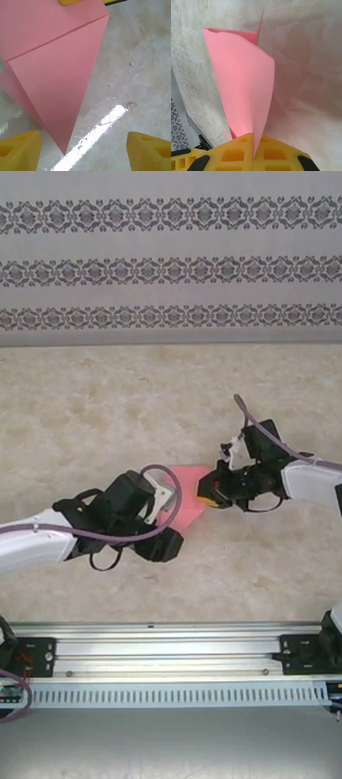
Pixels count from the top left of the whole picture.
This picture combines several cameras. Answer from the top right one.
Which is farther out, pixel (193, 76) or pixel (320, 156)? pixel (193, 76)
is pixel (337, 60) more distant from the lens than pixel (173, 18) no
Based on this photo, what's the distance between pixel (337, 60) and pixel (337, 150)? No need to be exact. ~6 cm
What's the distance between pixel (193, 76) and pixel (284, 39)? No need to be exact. ~30 cm
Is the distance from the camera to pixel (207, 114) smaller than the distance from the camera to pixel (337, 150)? no
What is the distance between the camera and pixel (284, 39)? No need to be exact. ~10 cm
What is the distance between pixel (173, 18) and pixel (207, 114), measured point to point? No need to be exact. ~24 cm
